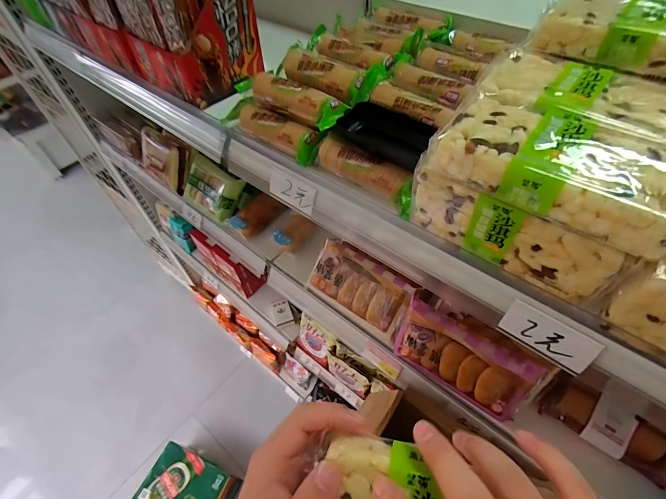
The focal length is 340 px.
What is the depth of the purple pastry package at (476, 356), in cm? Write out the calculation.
Opposite edges: (406, 309), (539, 390)
Physical span ≈ 23.5 cm
Span in pixels = √((539 − 406)² + (390 − 309)²) = 156 px
Depth = focal length × physical span ÷ span in pixels = 340 × 23.5 ÷ 156 = 51.2 cm
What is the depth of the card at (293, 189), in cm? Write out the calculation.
Opposite edges: (269, 180), (313, 204)
Physical span ≈ 6.0 cm
Span in pixels = √((313 − 269)² + (204 − 180)²) = 50 px
Depth = focal length × physical span ÷ span in pixels = 340 × 6.0 ÷ 50 = 40.8 cm
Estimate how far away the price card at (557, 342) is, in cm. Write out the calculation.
Opposite edges: (505, 312), (593, 361)
Physical span ≈ 8.5 cm
Span in pixels = √((593 − 505)² + (361 − 312)²) = 101 px
Depth = focal length × physical span ÷ span in pixels = 340 × 8.5 ÷ 101 = 28.6 cm
